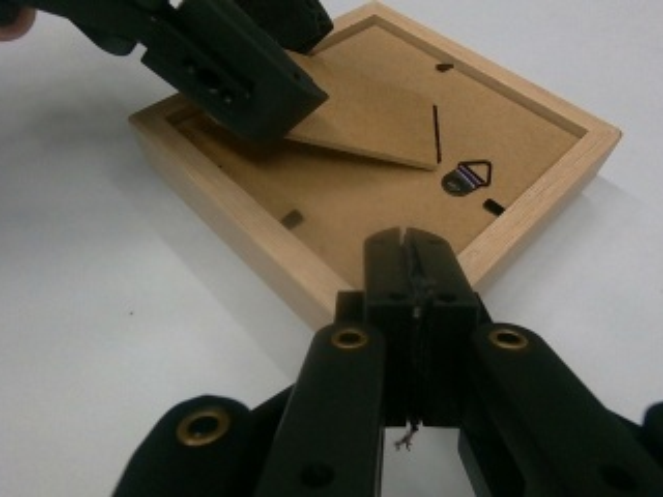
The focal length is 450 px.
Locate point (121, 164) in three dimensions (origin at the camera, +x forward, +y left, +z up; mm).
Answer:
(183, 83, 33)

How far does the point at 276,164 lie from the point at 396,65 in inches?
2.78

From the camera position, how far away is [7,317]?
0.474 feet

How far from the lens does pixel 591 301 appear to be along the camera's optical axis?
0.475 feet

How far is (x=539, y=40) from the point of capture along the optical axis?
236mm

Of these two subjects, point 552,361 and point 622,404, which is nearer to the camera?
point 552,361

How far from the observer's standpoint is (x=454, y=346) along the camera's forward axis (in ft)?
0.23

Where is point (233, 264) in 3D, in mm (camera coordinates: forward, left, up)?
(155, 33, -5)

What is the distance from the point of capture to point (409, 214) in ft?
0.44

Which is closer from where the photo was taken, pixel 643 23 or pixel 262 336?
pixel 262 336

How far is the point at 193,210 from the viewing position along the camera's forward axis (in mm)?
163

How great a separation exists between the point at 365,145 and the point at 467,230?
40mm

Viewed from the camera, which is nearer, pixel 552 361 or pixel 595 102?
pixel 552 361

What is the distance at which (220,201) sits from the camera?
132 mm

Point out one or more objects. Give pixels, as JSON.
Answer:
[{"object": "black triangular hanger", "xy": [465, 177]}]

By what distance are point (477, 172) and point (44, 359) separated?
0.14 metres

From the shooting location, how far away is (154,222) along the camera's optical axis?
0.544 ft

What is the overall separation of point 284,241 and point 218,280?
1.53 inches
